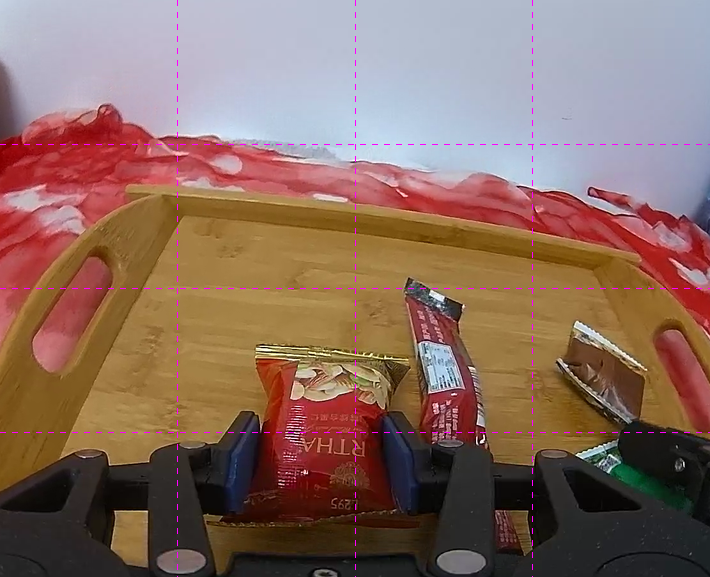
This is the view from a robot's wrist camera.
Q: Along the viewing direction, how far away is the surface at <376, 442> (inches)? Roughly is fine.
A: The camera is 5 in from the surface at <376, 442>.
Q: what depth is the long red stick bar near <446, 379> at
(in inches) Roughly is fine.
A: Close to 8 in.
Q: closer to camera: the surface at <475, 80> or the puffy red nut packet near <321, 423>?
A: The puffy red nut packet near <321, 423> is closer.
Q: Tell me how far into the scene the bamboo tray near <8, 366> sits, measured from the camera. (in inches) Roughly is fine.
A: Close to 6 in.
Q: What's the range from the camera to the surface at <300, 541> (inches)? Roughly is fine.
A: Approximately 6 in.
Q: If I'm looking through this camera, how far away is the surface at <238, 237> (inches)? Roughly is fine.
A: 12 in from the camera.
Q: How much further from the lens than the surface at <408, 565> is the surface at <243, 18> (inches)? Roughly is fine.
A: 14 in.
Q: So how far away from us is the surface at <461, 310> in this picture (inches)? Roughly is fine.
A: I'd estimate 10 in.
